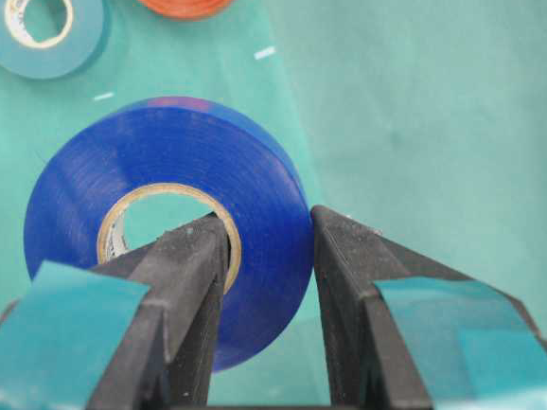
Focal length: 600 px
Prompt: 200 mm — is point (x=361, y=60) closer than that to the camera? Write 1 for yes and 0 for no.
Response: 0

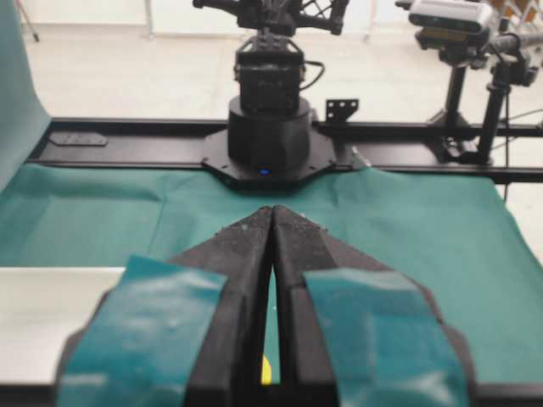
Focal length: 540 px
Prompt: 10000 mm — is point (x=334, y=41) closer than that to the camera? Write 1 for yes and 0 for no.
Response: 1

